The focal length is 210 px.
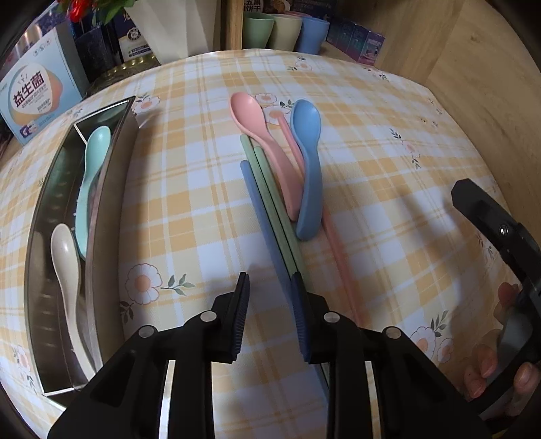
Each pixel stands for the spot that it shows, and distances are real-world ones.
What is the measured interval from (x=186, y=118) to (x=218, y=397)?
258 mm

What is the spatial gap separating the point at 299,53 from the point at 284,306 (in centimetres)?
42.7

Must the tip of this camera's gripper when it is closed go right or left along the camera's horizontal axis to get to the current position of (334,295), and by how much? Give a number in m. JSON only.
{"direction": "right", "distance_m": 0.046}

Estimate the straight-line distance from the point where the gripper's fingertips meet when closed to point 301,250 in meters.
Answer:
0.032

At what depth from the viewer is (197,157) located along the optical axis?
173 millimetres

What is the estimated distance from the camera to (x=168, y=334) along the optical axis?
2.51 inches

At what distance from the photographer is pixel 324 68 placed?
29.0cm

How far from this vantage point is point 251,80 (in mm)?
241

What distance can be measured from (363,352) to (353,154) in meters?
0.188

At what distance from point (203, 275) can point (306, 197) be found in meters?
0.090

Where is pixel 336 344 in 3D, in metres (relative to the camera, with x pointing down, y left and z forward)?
(0.046, -0.026, 0.068)

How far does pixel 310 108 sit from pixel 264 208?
12.3 cm

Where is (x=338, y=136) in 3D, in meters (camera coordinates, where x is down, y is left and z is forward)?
(-0.095, -0.075, 0.203)

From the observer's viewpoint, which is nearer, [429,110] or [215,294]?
[215,294]

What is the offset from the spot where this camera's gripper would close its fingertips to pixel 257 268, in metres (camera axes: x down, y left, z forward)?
(-0.005, 0.008, 0.007)

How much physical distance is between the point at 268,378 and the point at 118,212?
0.546 ft

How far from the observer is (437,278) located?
0.144 meters

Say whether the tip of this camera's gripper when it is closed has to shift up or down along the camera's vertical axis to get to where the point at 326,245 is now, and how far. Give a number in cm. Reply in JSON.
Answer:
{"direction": "up", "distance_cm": 1.9}

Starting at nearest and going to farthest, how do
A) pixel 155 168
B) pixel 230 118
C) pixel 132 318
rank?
pixel 132 318 → pixel 155 168 → pixel 230 118

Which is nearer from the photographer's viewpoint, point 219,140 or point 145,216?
point 145,216

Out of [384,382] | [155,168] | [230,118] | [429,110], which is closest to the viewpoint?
[384,382]

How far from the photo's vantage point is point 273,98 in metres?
0.223

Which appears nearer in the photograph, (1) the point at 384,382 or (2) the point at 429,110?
(1) the point at 384,382

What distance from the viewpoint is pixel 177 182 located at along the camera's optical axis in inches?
6.31

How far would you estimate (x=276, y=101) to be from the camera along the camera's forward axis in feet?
0.724

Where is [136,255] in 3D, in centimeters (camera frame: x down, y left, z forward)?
(2.3, 9.9, 13.1)

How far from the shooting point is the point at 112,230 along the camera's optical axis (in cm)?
12.4
